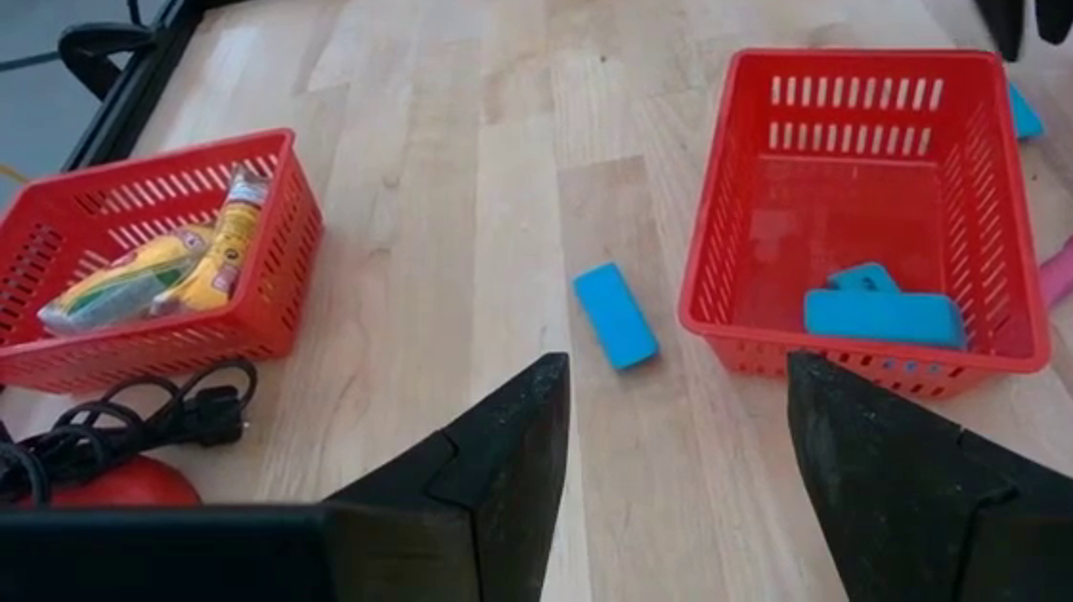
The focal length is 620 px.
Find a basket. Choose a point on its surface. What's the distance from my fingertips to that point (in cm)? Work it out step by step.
Where the fingertips would meet: at (674, 374), depth ≈ 11.0 cm
Basket: at (865, 169), depth ≈ 30.8 cm
Ahead = object depth - fingertip depth = 30.8 - 11.0 = 19.8 cm
Right of the fingertips ≈ 11.3 cm
Down from the fingertips ≈ -6.7 cm
Total distance = √(ahead² + right² + down²) = √(19.8² + 11.3² + (-6.7)²) = 23.8 cm
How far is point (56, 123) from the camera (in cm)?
204.3
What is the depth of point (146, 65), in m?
0.463
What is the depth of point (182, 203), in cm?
33.8
